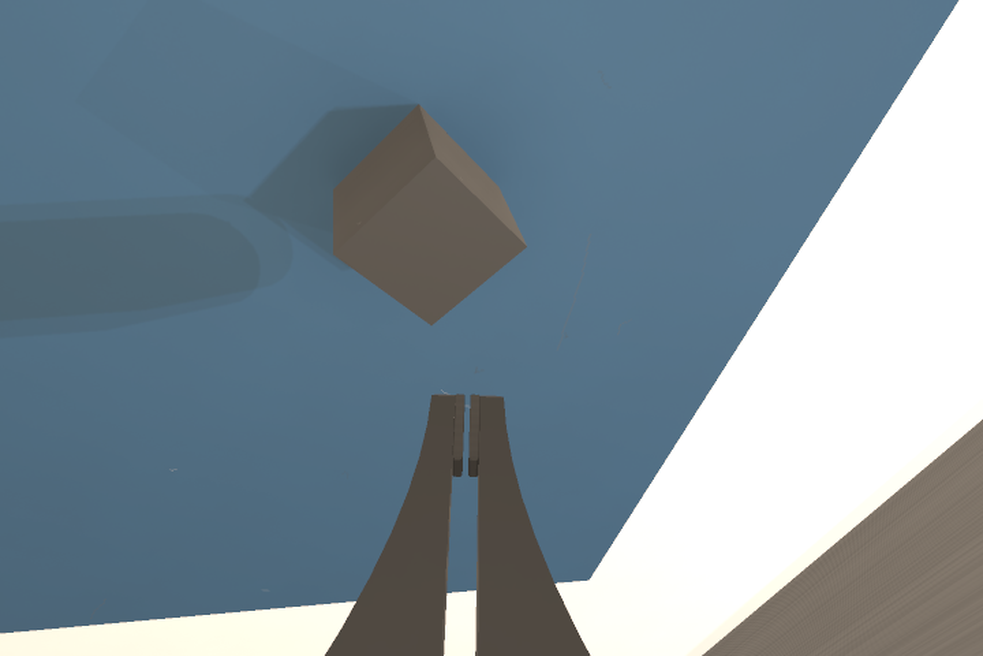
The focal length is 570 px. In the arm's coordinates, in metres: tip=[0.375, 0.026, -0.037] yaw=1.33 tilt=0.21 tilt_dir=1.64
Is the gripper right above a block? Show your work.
Block: at (422, 219)
Going straight down, the gripper lands at: (435, 267)
Error right in the picture ≈ -0.002 m
Error up in the picture ≈ 0.014 m
Picture right, in the arm's axes = (cos(yaw), sin(yaw)) = (cos(1.33), sin(1.33)) = (0.238, 0.971)
Picture up, in the arm's axes = (-sin(yaw), cos(yaw)) = (-0.971, 0.238)
Move = error right · picture right + error up · picture up = -0.002 · (0.238, 0.971) + 0.014 · (-0.971, 0.238) = (-0.014, 0.001) m
New position = tip + move = (0.375, 0.026) + (-0.014, 0.001) = (0.361, 0.027) m
Length of the move = √((-0.014)² + 0.001²) = 0.014 m
Lined up (within 0.02 m)? 0.014 < 0.02, so yes
